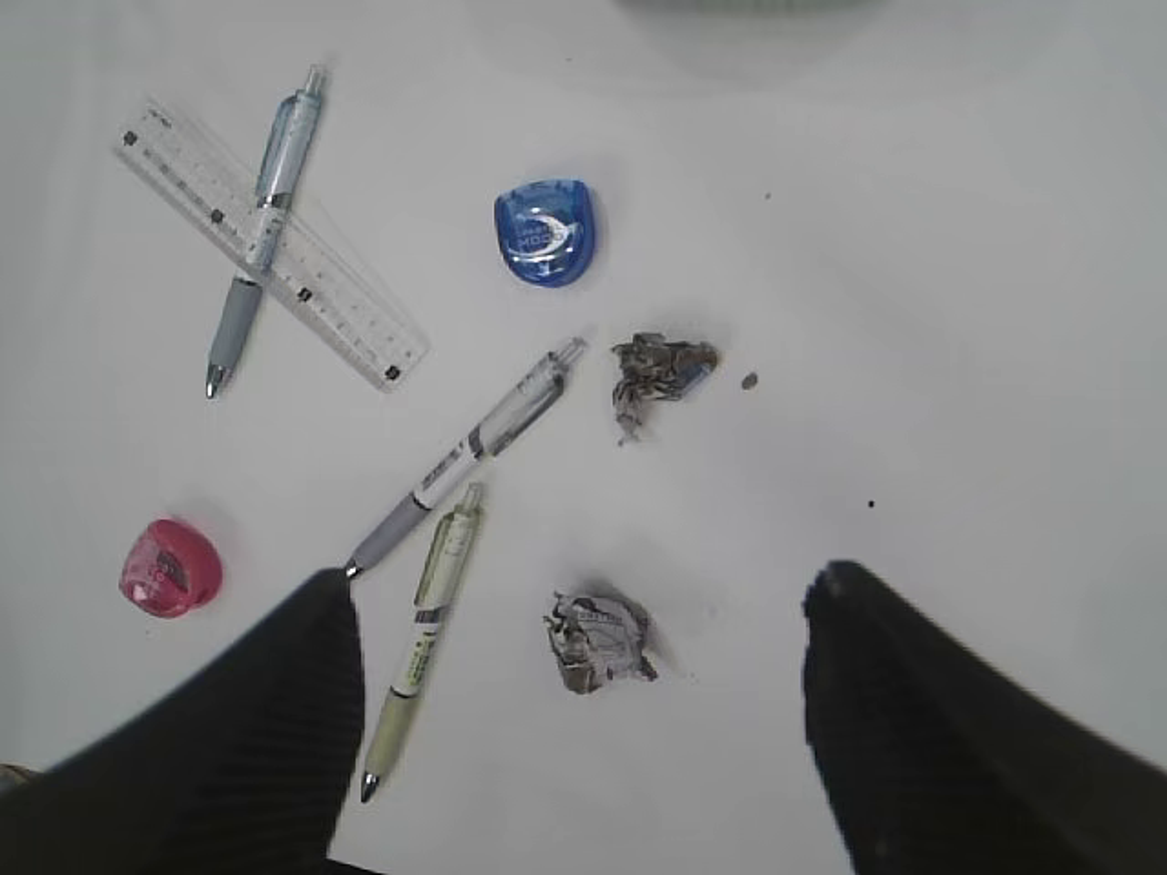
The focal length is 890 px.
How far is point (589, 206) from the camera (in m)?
0.347
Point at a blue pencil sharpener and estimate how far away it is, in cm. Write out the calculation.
Location: (544, 223)
Endpoints: (539, 183), (554, 286)
Size in pixels = sqrt((554 - 539)^2 + (286 - 183)^2) = 104 px
Real size ≈ 4.0 cm
Distance = focal length * real size / size in pixels = 890 * 4.0 / 104 = 34.2 cm
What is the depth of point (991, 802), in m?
0.070
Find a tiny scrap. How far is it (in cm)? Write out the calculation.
Location: (662, 369)
Endpoints: (622, 344), (671, 400)
Size in pixels = sqrt((671 - 622)^2 + (400 - 344)^2) = 74 px
Real size ≈ 2.9 cm
Distance = focal length * real size / size in pixels = 890 * 2.9 / 74 = 34.9 cm
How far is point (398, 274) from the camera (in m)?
0.378
